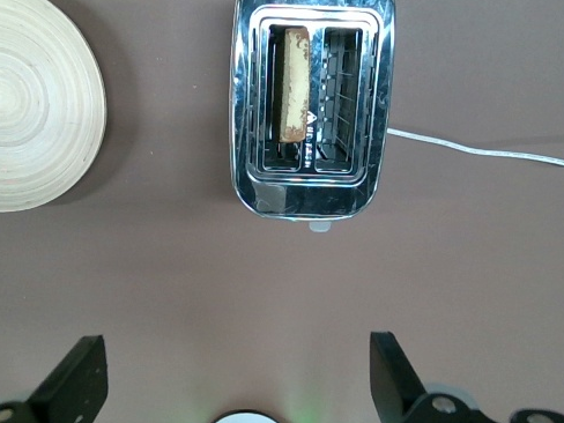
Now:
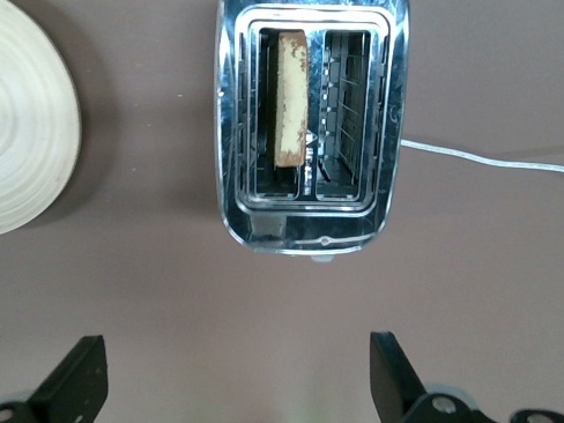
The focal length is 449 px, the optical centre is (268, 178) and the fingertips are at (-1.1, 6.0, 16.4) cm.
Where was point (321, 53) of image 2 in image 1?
[321, 47]
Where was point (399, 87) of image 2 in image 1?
[386, 75]
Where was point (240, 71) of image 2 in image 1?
[253, 60]
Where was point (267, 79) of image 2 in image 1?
[273, 71]
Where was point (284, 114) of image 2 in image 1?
[290, 95]
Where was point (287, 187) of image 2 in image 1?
[290, 163]
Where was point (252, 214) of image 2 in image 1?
[260, 184]
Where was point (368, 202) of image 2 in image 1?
[359, 175]
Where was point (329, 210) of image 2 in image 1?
[327, 181]
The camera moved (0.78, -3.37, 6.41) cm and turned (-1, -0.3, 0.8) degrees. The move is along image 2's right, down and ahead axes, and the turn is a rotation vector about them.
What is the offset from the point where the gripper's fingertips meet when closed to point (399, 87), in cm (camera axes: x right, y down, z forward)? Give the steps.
In image 1: (386, 75)
Lens distortion: small
Corrected for the turn = (386, 75) rotated by (1, 0.3, -0.8) degrees = (388, 65)
Shift in y = 65 - 87 = -22 px
Pixels from centre = 65 - 178 = -113 px
Depth = (focal length * move down - pixels from centre * move ahead) / shift = (449 * (-3.37) - (-113) * 6.41) / (-22) = (-1513.13 - (-724.33)) / (-22) = -788.8 / (-22) = 35.9 cm
Right of the camera = (x - centre x) * depth / focal length = (399 - 268) * 35.9 / 449 = 10.5 cm
Down from the camera = (y - centre y) * depth / focal length = (87 - 178) * 35.9 / 449 = -7.3 cm
From the fingertips = (right, down, depth) - fingertips = (10.5, -7.3, 35.9) - (-1.1, 6.0, 16.4) = (11.6, -13.3, 19.5) cm
Between the fingers? no
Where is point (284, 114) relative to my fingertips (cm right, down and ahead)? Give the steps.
In image 1: (290, 95)
Lens distortion: small
Corrected for the turn = (290, 95) rotated by (1, 0.3, -0.8) degrees = (291, 87)
Shift in y = 87 - 114 = -27 px
Pixels from centre = 87 - 178 = -91 px
Depth = (focal length * move down - pixels from centre * move ahead) / shift = (449 * (-3.37) - (-91) * 6.41) / (-27) = (-1513.13 - (-583.31)) / (-27) = -929.82 / (-27) = 34.4 cm
Right of the camera = (x - centre x) * depth / focal length = (284 - 268) * 34.4 / 449 = 1.2 cm
Down from the camera = (y - centre y) * depth / focal length = (114 - 178) * 34.4 / 449 = -4.9 cm
From the fingertips = (right, down, depth) - fingertips = (1.2, -4.9, 34.4) - (-1.1, 6.0, 16.4) = (2.3, -10.9, 18.0) cm
Between the fingers? no
